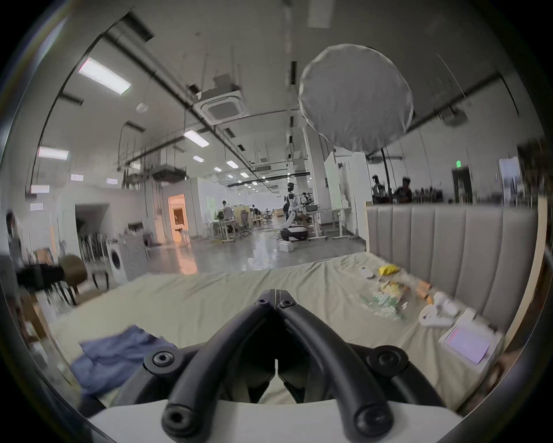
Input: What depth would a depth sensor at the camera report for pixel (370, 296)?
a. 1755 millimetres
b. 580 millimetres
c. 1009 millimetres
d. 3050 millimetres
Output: b
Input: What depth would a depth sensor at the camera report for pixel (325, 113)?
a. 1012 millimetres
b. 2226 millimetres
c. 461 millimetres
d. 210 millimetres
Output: a
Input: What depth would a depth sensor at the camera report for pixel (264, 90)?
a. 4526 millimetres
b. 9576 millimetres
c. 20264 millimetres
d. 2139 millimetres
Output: a
